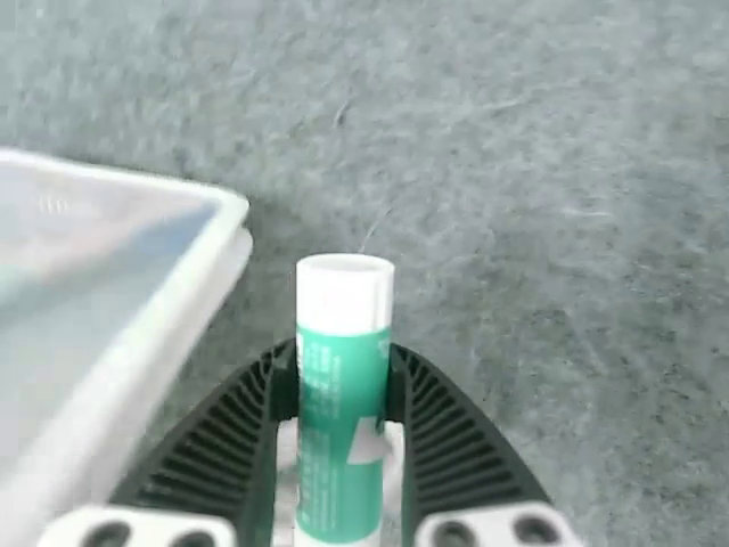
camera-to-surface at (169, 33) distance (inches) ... 11.1
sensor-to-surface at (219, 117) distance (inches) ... 10.5
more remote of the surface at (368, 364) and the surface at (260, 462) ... surface at (368, 364)
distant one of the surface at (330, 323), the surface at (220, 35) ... surface at (220, 35)
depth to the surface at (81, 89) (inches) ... 11.1
